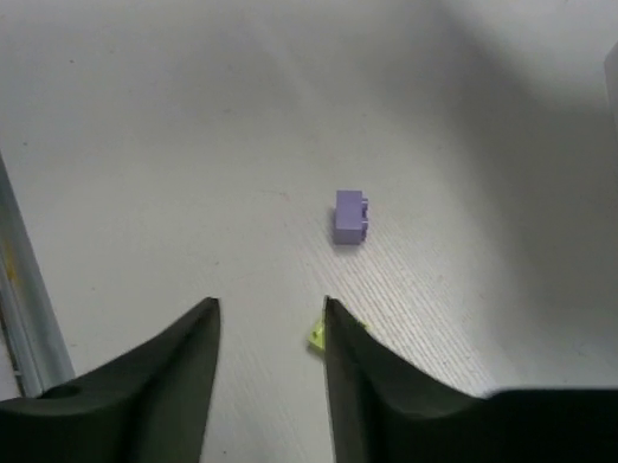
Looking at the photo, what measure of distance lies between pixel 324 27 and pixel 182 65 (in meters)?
0.140

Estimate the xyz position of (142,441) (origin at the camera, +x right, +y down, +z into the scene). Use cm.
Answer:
(-2.5, 3.2, 6.7)

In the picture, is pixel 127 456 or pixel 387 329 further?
pixel 387 329

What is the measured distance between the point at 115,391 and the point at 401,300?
29.3 centimetres

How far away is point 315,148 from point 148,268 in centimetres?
17.1

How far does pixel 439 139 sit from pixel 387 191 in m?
0.066

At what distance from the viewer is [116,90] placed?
0.440m

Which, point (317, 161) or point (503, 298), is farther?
point (317, 161)

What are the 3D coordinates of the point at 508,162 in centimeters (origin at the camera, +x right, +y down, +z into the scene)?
(16.2, -5.5, 38.5)

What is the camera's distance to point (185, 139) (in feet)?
1.357

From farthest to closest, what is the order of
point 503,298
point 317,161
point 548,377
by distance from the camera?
1. point 317,161
2. point 503,298
3. point 548,377

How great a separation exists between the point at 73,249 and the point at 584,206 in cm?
41.2

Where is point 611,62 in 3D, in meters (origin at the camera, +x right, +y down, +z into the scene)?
(0.255, -0.142, 0.406)

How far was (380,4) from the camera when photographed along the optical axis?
457mm

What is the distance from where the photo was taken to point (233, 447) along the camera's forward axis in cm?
31.4

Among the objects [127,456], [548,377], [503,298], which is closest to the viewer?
[127,456]

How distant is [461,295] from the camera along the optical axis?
346 mm

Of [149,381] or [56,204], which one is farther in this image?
[56,204]

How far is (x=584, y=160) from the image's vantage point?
382mm

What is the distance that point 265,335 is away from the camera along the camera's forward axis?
0.343m

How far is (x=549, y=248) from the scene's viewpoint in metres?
0.356

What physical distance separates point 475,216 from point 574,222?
0.074m

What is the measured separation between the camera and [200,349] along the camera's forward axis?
111 millimetres
